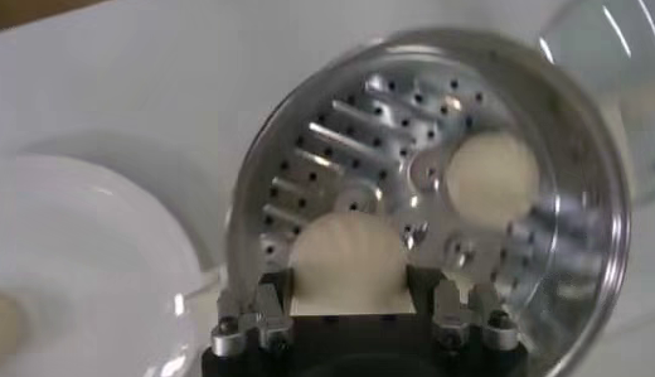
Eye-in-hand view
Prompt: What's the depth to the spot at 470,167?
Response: 33 cm

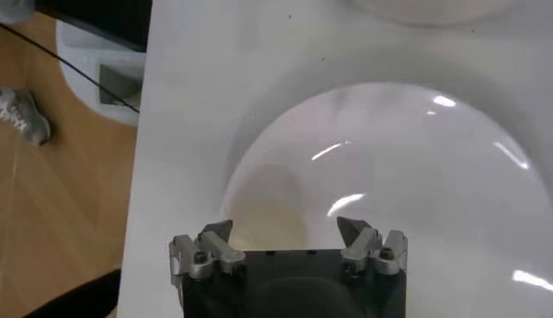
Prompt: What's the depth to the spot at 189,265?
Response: 14 cm

